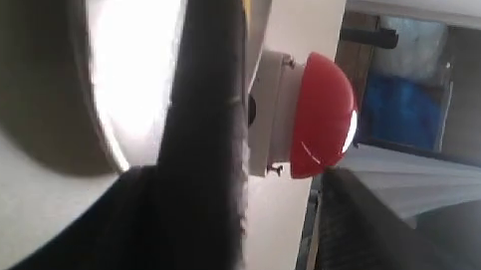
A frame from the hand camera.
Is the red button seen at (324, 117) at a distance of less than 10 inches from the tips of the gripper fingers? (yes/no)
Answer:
yes
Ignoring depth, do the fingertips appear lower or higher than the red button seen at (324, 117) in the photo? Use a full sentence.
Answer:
The fingertips are lower in the photo.
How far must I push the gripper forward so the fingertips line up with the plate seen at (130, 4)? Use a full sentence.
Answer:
The remaining forward travel before the fingers are even with the plate seen at (130, 4) is 2.7 inches.
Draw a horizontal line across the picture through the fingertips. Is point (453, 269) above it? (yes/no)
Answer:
No.
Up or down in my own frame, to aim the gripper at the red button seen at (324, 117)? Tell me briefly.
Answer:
Go down.
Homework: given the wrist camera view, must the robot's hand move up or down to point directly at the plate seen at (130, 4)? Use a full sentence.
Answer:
In the wrist camera image, pointing straight at the plate seen at (130, 4) requires the gripper to move up.
